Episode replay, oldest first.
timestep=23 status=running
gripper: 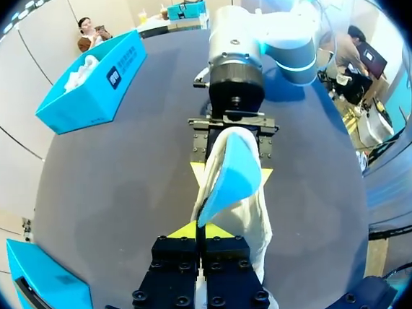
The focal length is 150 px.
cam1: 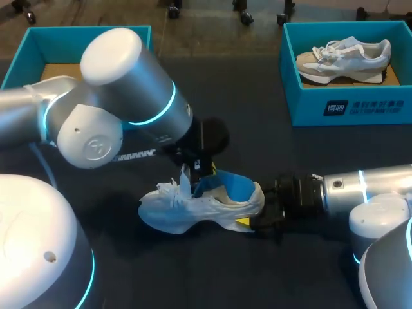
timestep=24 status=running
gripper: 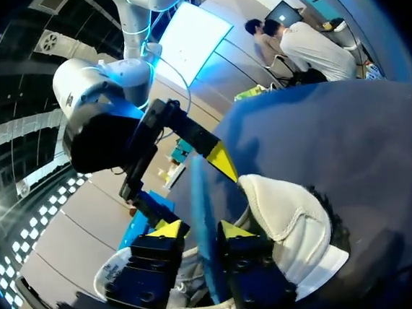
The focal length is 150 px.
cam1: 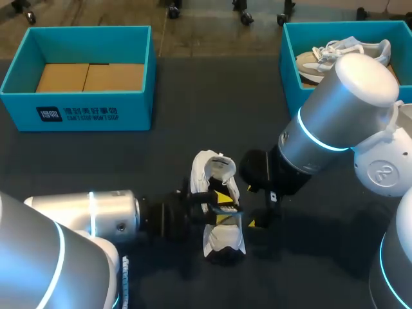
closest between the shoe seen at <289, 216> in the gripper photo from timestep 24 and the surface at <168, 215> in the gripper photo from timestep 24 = The shoe seen at <289, 216> in the gripper photo from timestep 24.
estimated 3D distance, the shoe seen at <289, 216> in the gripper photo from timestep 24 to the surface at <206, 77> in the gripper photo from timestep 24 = 205.3 centimeters.
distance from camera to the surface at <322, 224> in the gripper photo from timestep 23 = 19.9 centimeters.
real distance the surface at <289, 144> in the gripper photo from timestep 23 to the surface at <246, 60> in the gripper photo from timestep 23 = 18.2 centimeters.
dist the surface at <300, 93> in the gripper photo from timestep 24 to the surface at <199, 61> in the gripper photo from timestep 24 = 163.5 centimeters.
